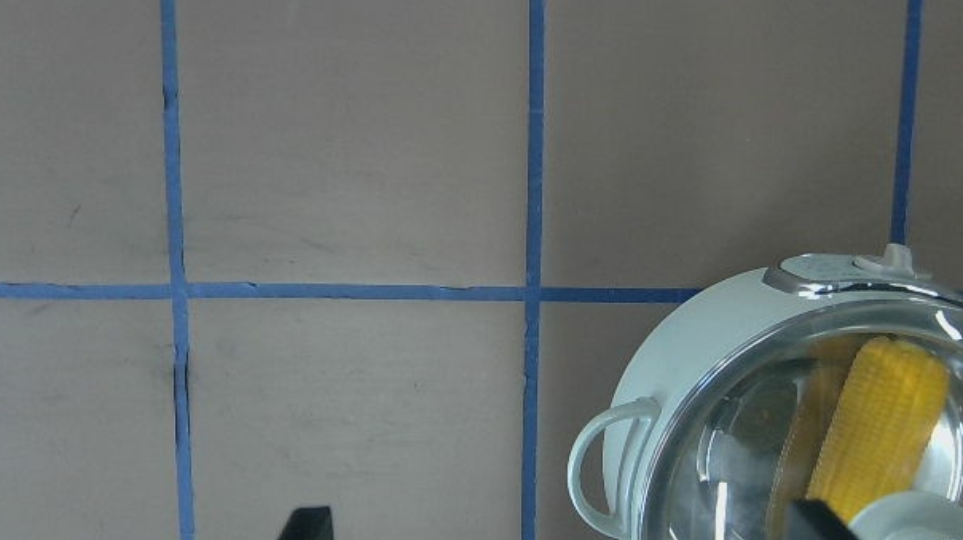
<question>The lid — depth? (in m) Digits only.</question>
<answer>0.413</answer>
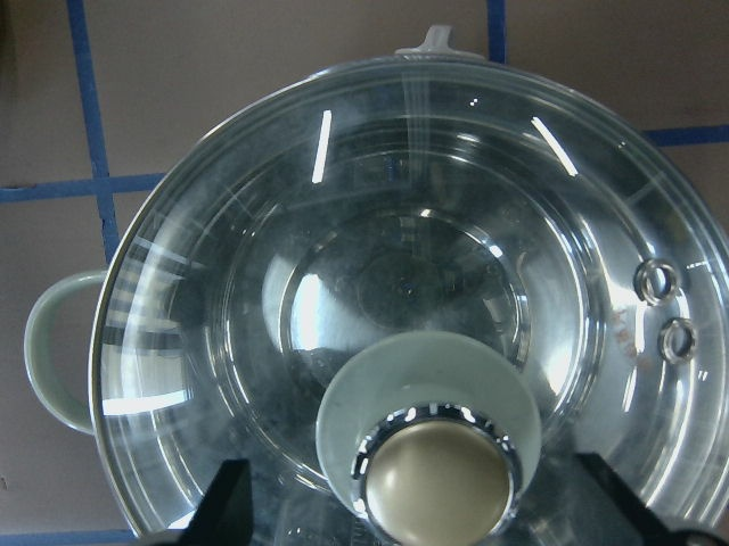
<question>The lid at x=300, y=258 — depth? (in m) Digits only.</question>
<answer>0.272</answer>
